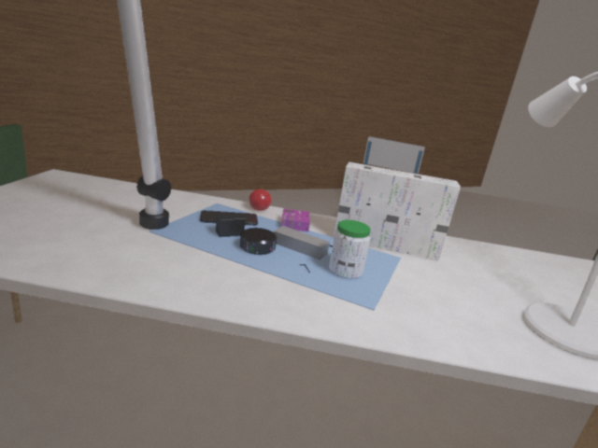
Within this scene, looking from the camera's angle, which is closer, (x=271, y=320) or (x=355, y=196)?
(x=271, y=320)

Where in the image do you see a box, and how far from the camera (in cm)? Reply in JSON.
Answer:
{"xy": [399, 208], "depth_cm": 97.9}

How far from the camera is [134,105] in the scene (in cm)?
82.8

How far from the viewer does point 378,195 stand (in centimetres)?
97.8

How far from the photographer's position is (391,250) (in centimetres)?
102.0

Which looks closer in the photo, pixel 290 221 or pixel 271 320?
pixel 271 320

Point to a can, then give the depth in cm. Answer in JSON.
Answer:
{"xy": [258, 241], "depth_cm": 88.6}

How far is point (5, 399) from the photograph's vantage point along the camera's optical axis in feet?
4.832

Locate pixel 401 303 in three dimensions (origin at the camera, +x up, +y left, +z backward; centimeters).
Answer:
(-15.9, -20.4, -79.1)

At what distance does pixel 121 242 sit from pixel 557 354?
885mm

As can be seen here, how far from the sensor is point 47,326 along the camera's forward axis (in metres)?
1.863

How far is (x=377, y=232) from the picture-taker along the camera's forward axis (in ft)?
3.319

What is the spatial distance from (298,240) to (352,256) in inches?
6.18

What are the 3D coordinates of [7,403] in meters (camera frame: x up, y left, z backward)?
(-0.659, 1.069, -1.456)

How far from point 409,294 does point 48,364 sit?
157.7 cm

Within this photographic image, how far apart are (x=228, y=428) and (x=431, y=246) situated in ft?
3.422

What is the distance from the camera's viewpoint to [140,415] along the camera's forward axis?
4.865ft

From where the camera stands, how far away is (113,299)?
0.682 meters

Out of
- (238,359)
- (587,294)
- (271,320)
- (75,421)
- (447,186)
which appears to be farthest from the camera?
(238,359)
